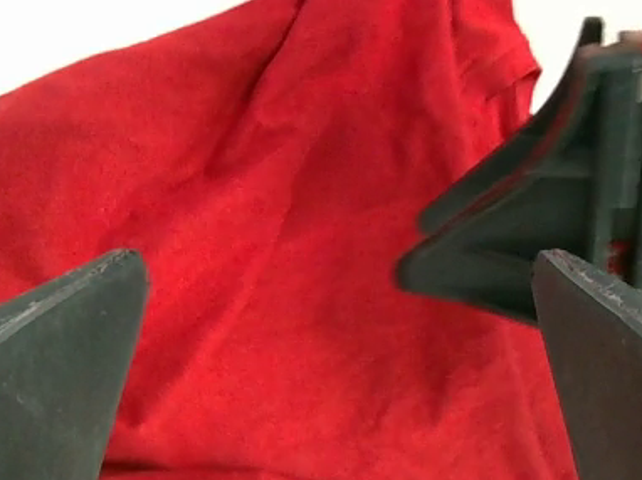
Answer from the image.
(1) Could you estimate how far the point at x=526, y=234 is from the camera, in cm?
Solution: 23.6 cm.
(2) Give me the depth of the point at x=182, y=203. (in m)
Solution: 0.275 m.
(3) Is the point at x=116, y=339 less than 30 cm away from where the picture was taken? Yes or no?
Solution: Yes.
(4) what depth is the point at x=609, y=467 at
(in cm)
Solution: 10.8 cm.
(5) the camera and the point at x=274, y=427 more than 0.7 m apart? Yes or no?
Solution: No.
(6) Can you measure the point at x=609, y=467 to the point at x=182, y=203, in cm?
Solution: 20.4 cm.
